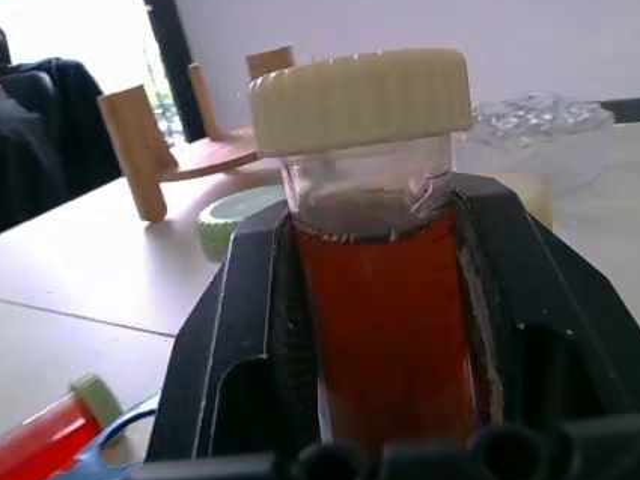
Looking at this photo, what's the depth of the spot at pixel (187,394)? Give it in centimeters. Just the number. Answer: 6.6
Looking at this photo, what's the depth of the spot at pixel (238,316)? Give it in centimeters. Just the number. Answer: 7.0
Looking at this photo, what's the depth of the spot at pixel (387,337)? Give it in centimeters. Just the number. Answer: 8.4
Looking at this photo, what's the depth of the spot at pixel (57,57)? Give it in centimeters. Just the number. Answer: 106.6
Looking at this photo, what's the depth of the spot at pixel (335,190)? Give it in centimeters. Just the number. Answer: 8.0
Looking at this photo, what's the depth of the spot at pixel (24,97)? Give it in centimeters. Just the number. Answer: 101.7
